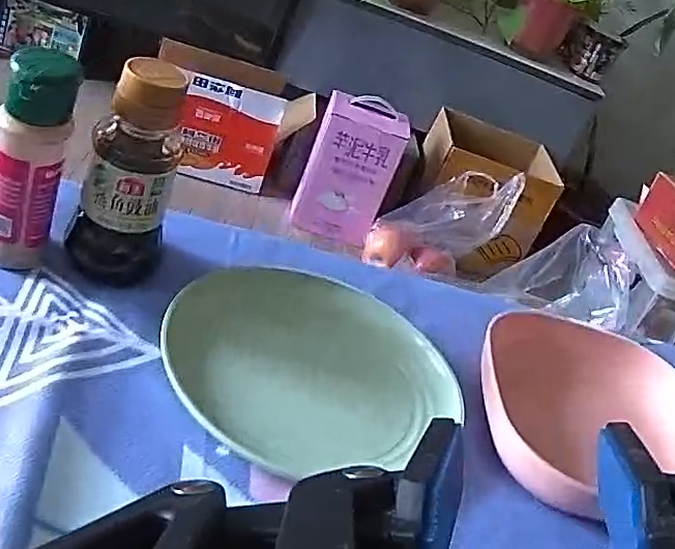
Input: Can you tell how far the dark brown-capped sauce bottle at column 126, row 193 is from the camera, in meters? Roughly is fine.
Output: 0.32 m
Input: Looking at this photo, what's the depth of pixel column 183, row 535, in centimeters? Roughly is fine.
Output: 9 cm
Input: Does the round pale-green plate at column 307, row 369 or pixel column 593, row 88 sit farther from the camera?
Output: pixel column 593, row 88
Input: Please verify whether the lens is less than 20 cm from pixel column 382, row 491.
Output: yes
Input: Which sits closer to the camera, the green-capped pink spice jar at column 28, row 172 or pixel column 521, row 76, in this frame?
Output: the green-capped pink spice jar at column 28, row 172
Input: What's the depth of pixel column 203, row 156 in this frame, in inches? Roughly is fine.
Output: 54 in
